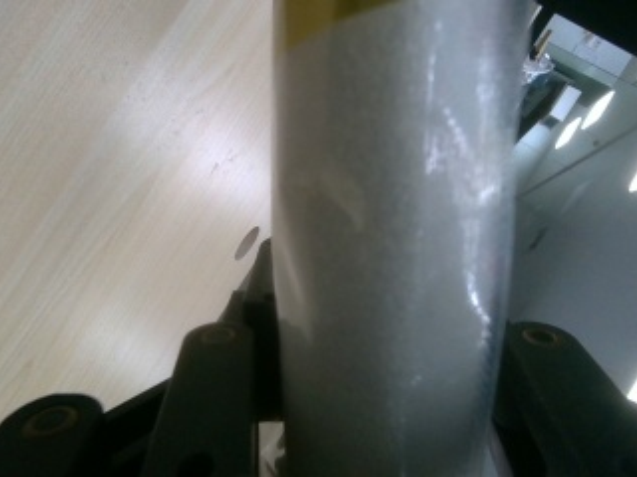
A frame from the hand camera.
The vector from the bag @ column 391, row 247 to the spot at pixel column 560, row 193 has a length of 14.0 feet.
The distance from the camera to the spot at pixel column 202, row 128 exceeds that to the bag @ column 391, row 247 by 0.8 feet.
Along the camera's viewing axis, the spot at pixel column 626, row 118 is 11.2 feet out.
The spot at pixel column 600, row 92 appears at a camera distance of 11.7 feet.
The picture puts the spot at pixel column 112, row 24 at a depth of 0.6 feet.
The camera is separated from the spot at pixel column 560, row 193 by 12.4 feet.
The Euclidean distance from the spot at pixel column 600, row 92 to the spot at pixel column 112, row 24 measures 14.1 feet.
